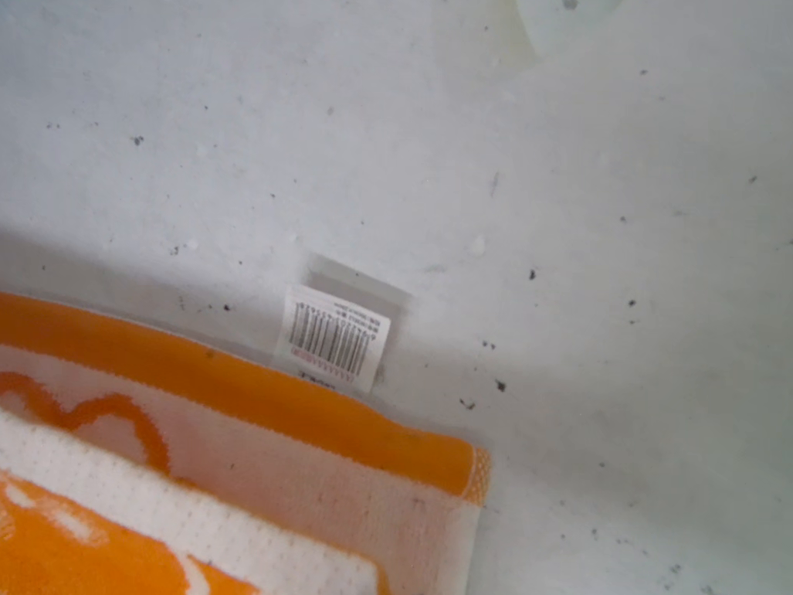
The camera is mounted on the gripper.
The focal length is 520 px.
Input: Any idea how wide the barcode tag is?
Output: It measures about 1.2 inches.
